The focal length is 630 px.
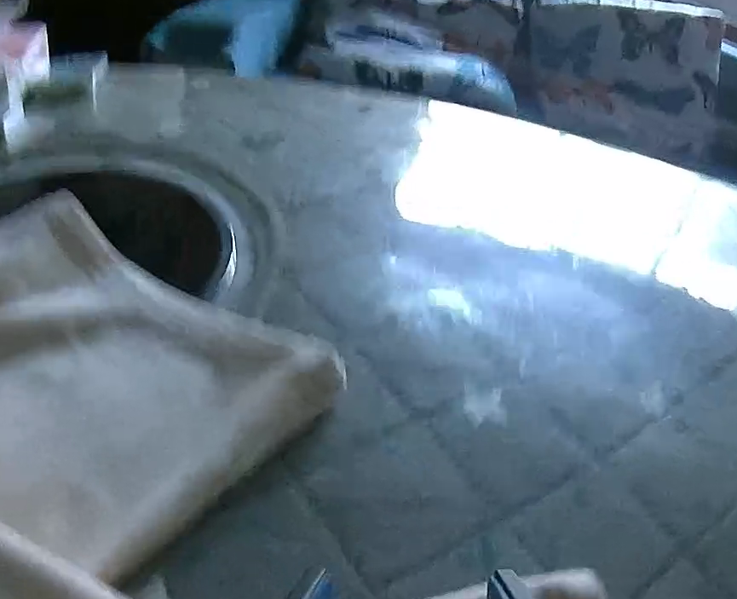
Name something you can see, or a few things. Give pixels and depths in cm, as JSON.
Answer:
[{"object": "sweatshirt", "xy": [8, 404], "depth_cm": 22.1}]

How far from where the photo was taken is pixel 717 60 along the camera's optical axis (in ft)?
5.599

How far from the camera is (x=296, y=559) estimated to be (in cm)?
18.7

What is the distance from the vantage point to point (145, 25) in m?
2.219

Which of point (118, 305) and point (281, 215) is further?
point (281, 215)

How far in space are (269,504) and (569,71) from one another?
186.0 cm

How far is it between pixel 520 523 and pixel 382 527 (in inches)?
1.97

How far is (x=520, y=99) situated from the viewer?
179.2 centimetres

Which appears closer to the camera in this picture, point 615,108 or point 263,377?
point 263,377

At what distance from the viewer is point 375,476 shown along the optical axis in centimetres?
21.8

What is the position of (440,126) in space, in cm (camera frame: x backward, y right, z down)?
(-53.0, 6.0, -15.0)

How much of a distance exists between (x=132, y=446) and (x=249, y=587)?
6.8 cm

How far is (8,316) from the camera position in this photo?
0.256m

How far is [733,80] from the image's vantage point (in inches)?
69.87

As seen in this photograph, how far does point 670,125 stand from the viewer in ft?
5.757

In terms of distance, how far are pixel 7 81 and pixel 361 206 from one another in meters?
0.335

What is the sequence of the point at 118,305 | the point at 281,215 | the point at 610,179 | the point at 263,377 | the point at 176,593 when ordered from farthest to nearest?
the point at 610,179 → the point at 281,215 → the point at 118,305 → the point at 263,377 → the point at 176,593

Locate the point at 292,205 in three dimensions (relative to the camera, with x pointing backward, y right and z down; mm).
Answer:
(-377, -45, -57)
